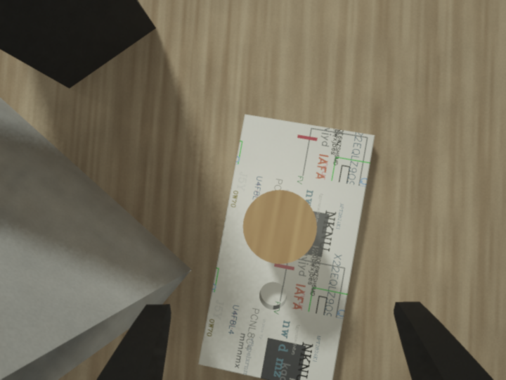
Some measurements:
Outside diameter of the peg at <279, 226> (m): 0.026
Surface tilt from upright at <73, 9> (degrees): 0
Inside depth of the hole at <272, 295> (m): 0.009
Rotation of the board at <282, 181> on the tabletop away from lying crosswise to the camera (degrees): 80
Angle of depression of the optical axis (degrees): 84
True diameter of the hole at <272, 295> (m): 0.013
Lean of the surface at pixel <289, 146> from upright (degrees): 90
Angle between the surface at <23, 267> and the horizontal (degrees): 90
